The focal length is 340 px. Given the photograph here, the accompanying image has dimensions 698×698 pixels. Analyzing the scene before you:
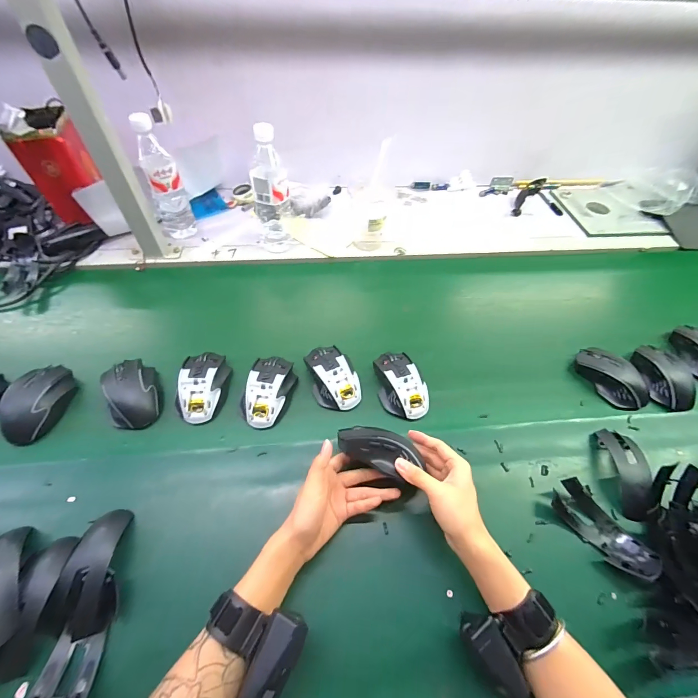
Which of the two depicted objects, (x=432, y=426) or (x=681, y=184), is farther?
(x=681, y=184)

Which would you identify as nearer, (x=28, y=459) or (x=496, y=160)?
(x=28, y=459)

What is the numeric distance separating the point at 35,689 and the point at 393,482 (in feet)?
1.30

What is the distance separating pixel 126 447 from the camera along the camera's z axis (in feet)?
1.59

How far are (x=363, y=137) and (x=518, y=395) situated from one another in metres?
0.70

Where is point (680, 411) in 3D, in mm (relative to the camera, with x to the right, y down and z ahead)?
(523, 98, 543)

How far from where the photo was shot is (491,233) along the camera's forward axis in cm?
80.8

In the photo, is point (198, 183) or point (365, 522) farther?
point (198, 183)

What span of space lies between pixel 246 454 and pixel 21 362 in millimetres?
431

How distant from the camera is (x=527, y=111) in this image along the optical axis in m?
0.83

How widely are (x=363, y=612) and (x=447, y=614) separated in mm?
92

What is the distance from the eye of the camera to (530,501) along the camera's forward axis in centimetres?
44.8

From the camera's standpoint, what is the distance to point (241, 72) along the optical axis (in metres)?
0.69

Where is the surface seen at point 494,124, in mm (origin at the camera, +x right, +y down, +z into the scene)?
(356, -550, 840)

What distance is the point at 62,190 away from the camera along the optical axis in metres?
0.67

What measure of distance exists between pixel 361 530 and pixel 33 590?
34.9cm

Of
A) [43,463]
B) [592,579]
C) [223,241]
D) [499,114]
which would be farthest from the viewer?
[499,114]

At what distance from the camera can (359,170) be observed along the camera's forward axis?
0.88m

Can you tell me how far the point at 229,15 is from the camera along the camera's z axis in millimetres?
625

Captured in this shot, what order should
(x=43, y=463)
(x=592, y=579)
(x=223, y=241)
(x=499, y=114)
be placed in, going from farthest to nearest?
(x=499, y=114)
(x=223, y=241)
(x=43, y=463)
(x=592, y=579)

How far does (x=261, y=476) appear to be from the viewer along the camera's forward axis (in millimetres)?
460

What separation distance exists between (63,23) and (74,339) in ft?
1.46

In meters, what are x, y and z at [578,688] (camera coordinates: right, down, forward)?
(0.209, 0.309, 0.313)
